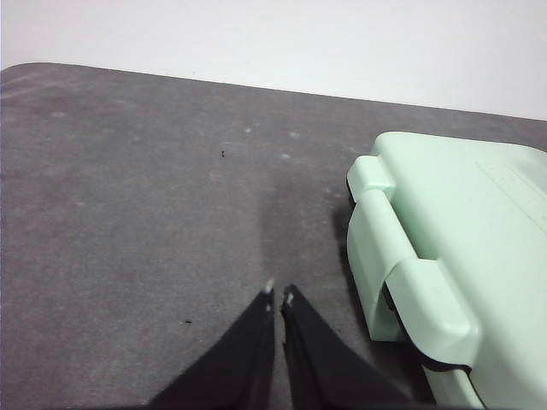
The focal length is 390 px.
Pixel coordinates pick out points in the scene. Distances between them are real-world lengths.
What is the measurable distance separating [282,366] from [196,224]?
151mm

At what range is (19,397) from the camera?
19.9 cm

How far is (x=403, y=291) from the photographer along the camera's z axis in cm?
20.0

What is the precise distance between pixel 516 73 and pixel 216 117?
547 mm

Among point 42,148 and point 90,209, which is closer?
point 90,209

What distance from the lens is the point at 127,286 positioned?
270mm

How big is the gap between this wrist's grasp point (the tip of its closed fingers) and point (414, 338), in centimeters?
9.6

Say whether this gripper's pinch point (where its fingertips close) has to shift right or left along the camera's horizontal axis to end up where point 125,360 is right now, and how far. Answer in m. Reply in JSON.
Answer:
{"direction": "left", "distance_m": 0.090}

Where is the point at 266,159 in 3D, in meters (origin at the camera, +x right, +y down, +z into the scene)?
(-0.016, -0.055, 0.458)

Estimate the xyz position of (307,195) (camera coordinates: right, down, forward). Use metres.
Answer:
(0.028, -0.011, 0.403)

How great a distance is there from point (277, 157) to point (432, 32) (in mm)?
390

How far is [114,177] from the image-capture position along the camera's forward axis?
0.380m

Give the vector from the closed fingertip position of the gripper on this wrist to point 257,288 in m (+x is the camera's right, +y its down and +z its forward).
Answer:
(-0.017, 0.031, 0.162)

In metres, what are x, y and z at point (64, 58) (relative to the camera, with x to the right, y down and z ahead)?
(-0.351, -0.240, 0.636)

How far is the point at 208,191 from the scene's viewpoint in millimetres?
382

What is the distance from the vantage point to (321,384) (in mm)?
70

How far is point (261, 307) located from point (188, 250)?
0.711 ft

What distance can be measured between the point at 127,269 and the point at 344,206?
214 millimetres

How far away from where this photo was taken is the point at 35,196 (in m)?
0.339

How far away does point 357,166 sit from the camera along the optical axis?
0.992 ft

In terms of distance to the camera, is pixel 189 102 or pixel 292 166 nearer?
pixel 292 166

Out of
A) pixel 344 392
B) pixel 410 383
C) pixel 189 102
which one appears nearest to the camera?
pixel 344 392

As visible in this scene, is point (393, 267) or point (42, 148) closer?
point (393, 267)

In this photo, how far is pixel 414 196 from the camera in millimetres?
255

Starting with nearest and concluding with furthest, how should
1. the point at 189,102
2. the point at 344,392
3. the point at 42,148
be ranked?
the point at 344,392 < the point at 42,148 < the point at 189,102

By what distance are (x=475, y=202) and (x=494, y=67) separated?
561mm

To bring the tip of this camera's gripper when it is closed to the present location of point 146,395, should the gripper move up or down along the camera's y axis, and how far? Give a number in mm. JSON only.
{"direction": "down", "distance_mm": 73}
